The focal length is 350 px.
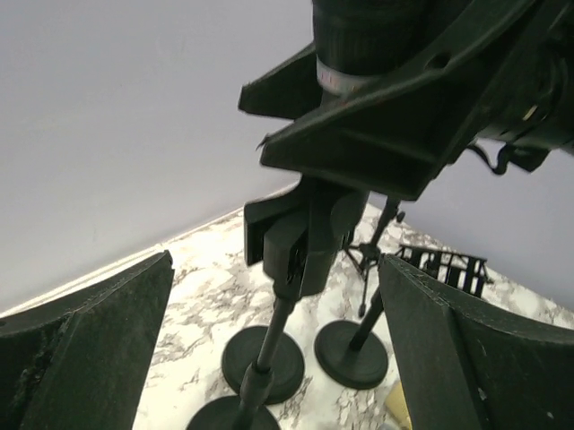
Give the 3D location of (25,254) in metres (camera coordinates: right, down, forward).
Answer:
(-0.325, 0.044, 0.428)

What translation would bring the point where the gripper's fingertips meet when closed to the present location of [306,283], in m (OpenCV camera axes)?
(0.016, 0.017, 0.045)

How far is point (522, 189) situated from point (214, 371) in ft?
2.418

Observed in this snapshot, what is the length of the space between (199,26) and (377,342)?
51.7 cm

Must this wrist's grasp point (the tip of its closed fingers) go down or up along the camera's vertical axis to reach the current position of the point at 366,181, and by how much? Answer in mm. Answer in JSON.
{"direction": "up", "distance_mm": 37}

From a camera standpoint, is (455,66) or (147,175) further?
(147,175)

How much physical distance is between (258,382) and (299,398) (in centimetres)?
18.3

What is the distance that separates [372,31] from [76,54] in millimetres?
358

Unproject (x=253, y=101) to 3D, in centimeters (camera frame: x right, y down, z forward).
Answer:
(-1.9, -6.1, 18.2)

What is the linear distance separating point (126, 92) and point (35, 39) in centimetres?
11.0

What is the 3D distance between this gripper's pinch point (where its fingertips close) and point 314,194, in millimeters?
57

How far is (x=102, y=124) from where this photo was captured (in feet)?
1.407

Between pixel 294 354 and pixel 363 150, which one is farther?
pixel 294 354

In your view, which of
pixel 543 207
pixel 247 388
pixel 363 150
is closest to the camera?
pixel 363 150

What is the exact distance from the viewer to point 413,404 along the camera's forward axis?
0.362 feet

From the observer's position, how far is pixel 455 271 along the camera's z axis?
36.3 cm

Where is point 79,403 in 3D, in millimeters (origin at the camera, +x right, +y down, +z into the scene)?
(-52, 46, 86)

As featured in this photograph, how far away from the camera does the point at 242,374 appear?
0.427 meters

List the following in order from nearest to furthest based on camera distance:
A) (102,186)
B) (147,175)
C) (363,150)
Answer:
(363,150) → (102,186) → (147,175)

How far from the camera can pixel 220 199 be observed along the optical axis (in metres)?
0.707

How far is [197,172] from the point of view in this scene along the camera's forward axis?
0.615 m

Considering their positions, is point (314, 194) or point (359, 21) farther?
point (314, 194)

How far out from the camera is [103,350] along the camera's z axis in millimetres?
97

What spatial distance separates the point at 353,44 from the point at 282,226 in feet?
0.296

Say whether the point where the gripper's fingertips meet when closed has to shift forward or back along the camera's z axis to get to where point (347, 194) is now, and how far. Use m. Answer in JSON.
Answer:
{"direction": "forward", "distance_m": 0.045}

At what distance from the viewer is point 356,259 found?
0.713 metres

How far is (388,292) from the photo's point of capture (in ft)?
0.450
